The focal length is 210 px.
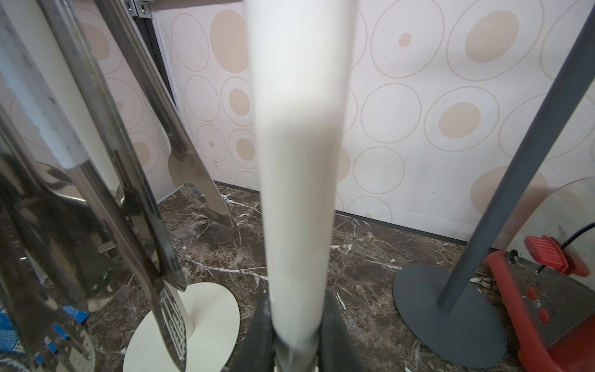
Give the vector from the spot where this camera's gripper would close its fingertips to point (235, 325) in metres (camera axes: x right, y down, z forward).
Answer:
(-0.084, 0.130, 0.191)

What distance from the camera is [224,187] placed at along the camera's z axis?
579mm

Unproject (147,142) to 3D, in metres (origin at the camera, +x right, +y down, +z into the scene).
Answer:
(-0.390, -0.103, 0.545)

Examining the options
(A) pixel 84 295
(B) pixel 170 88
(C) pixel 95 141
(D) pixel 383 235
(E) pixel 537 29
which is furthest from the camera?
(B) pixel 170 88

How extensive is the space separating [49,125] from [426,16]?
1.413ft

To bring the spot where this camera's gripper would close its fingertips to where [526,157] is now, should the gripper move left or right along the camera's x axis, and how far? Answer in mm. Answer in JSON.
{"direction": "right", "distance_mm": 205}

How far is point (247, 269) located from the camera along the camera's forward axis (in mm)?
364

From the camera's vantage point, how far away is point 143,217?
4.88 inches

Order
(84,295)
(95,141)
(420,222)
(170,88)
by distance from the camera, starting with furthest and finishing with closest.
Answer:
(170,88), (420,222), (84,295), (95,141)

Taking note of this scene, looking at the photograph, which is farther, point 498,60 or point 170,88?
point 170,88

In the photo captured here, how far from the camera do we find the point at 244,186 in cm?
61.3

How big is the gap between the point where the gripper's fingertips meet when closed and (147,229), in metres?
0.100

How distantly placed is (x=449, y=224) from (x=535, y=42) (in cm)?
30.4

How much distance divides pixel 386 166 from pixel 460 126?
13.8 centimetres

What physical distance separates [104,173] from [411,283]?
395mm

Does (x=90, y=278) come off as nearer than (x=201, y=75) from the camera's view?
Yes

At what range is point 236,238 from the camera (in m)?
0.424

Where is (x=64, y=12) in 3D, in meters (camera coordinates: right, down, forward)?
(-0.098, -0.067, 0.088)

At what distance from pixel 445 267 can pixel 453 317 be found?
0.302 feet

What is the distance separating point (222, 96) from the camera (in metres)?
0.505

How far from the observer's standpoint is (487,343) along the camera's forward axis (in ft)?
0.868

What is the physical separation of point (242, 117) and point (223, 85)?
78 mm

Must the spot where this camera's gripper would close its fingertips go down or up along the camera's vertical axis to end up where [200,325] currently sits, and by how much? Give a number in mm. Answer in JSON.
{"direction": "down", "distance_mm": 131}

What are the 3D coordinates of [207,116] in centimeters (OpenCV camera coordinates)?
(-23.6, -16.8, 55.0)

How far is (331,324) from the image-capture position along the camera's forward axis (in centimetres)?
7.2

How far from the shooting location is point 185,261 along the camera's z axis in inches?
14.94

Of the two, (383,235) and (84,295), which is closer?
(84,295)
